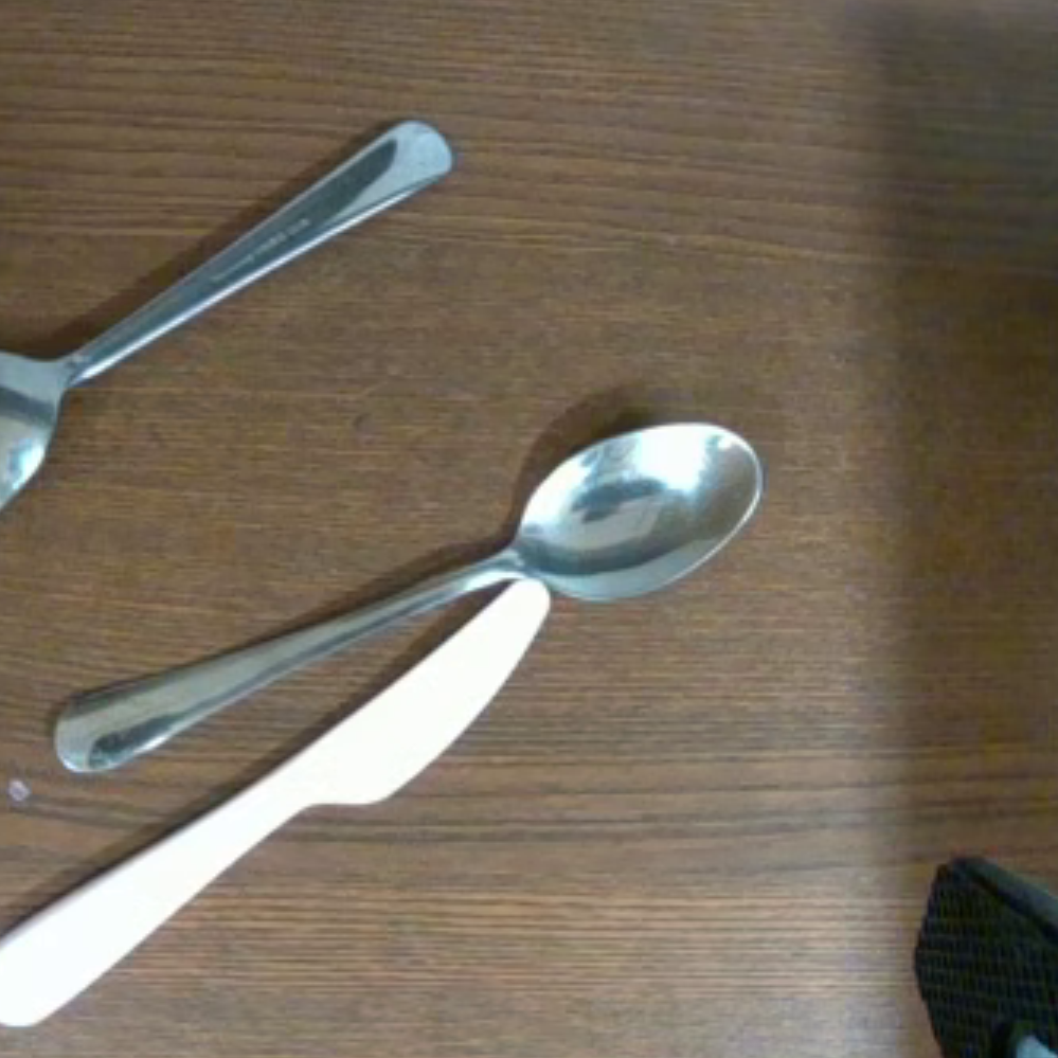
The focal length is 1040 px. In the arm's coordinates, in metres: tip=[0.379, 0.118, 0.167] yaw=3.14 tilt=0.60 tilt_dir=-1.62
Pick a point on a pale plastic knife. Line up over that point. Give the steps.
Pale plastic knife: pixel (357, 764)
Spot straight below the gripper: (416, 778)
Offset right in the picture: about -0.015 m
Offset up in the picture: about 0.004 m
Picture right, in the arm's axes = (cos(yaw), sin(yaw)) = (cos(3.14), sin(3.14)) = (-1.000, 0.002)
Picture up, in the arm's axes = (-sin(yaw), cos(yaw)) = (-0.002, -1.000)
Move = offset right * picture right + offset up * picture up = -0.015 * (-1.000, 0.002) + 0.004 * (-0.002, -1.000) = (0.015, -0.004) m
New position = tip + move = (0.379, 0.118) + (0.015, -0.004) = (0.394, 0.114) m
Distance to move = sqrt(0.015^2 + (-0.004)^2) = 0.016 m
Lined up already (within 0.02 m)? 0.016 < 0.02, so yes
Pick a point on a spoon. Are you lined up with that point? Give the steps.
Spoon: pixel (640, 506)
Spot straight below the gripper: (416, 778)
Offset right in the picture: about 0.060 m
Offset up in the picture: about 0.072 m
Picture right, in the arm's axes = (cos(yaw), sin(yaw)) = (cos(3.14), sin(3.14)) = (-1.000, 0.002)
Picture up, in the arm's axes = (-sin(yaw), cos(yaw)) = (-0.002, -1.000)
Move = offset right * picture right + offset up * picture up = 0.060 * (-1.000, 0.002) + 0.072 * (-0.002, -1.000) = (-0.060, -0.072) m
New position = tip + move = (0.379, 0.118) + (-0.060, -0.072) = (0.319, 0.046) m
Distance to move = sqrt((-0.060)^2 + (-0.072)^2) = 0.094 m
Lined up (within 0.02 m)? 0.094 >= 0.02, so no
